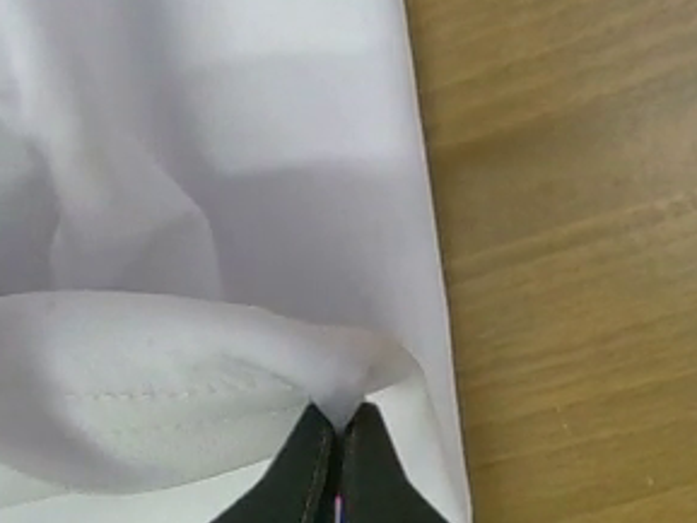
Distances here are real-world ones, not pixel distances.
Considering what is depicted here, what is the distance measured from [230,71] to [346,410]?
7.4 centimetres

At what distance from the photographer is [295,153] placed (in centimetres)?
18.6

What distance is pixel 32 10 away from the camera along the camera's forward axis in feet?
0.577

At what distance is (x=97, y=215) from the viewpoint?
0.190 meters

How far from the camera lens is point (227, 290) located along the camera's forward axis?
19.7cm

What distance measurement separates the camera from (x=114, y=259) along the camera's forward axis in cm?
19.2

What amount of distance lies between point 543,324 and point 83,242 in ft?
0.317

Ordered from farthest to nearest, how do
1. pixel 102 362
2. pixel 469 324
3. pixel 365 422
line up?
pixel 469 324 → pixel 102 362 → pixel 365 422

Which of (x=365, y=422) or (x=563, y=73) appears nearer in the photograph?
(x=365, y=422)

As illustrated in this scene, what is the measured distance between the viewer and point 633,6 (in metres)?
0.170

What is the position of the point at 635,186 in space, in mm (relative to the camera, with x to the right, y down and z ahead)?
(56, -15, 185)

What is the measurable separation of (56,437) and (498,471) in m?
0.102

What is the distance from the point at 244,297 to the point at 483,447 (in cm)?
6.6

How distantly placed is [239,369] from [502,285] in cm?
6.9

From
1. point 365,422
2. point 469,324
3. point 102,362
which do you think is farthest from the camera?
point 469,324

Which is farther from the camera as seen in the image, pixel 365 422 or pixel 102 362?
pixel 102 362

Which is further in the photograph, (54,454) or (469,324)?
(469,324)

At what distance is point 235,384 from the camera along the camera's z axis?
0.501 ft

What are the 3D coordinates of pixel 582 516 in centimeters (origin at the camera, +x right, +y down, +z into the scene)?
(5.6, 6.1, 22.1)

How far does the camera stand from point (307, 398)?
146mm

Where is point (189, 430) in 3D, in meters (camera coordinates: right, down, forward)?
(-0.027, 0.029, 0.161)

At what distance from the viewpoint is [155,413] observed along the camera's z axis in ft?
0.530

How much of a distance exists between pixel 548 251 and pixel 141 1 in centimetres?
9.3
